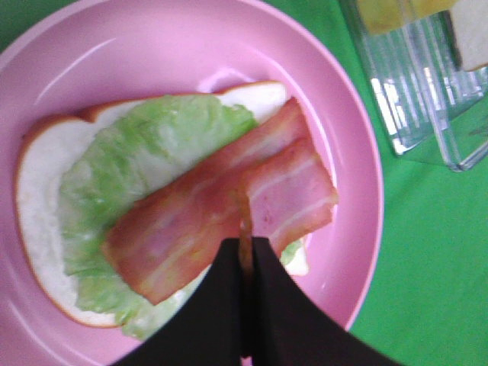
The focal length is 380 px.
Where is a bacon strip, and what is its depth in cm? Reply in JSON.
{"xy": [184, 229], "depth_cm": 15.7}
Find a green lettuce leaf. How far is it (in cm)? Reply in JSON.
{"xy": [138, 163], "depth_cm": 15.5}
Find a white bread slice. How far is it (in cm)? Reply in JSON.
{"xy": [42, 175], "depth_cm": 14.7}
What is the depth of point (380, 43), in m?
0.252
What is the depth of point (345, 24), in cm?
24.7
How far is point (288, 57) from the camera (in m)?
0.202
